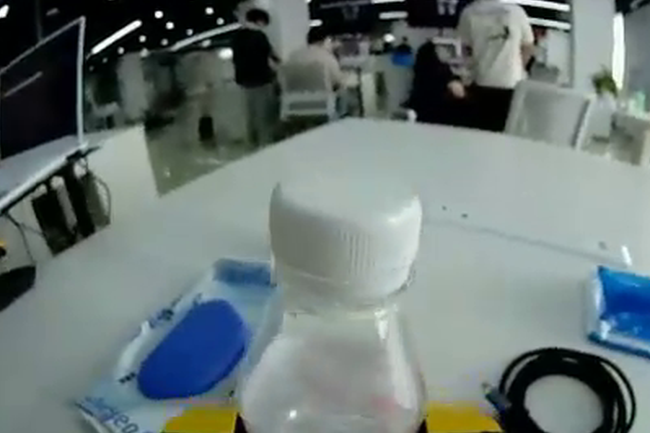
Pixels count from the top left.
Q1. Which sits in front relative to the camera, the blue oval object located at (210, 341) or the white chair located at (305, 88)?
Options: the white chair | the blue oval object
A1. the blue oval object

